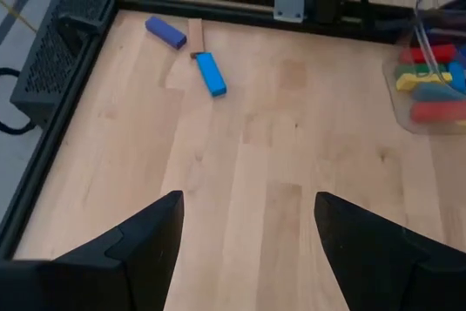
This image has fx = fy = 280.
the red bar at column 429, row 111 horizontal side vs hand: right
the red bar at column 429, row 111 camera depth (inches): 16.6
